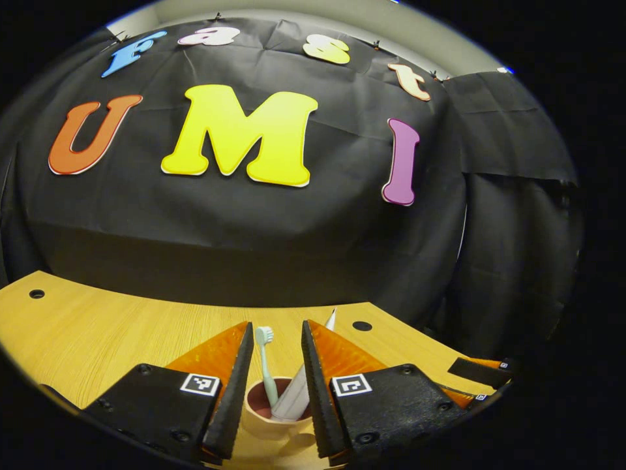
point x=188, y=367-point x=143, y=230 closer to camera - point x=188, y=367
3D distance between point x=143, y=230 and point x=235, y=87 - 44.9 cm
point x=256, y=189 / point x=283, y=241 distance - 14.1 cm
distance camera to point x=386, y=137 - 52.3 cm
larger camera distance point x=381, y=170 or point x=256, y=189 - point x=381, y=170
